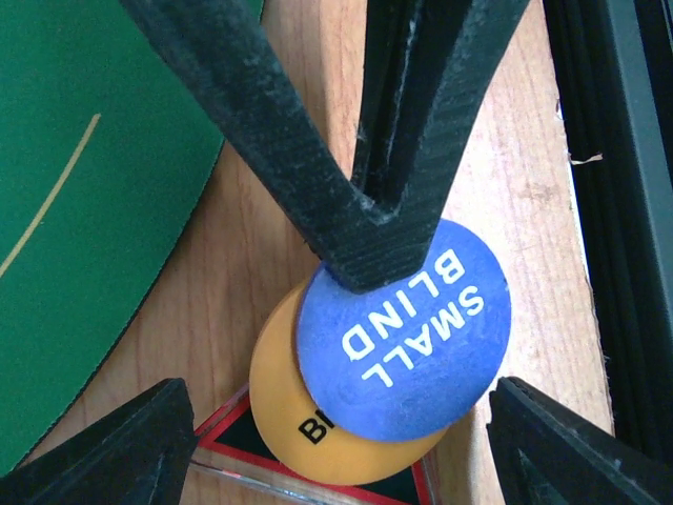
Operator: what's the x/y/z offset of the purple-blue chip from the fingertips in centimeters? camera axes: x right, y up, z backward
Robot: (1.2, 1.4, 1.2)
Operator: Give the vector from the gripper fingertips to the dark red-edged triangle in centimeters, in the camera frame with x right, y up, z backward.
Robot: (-2.6, -1.0, -0.6)
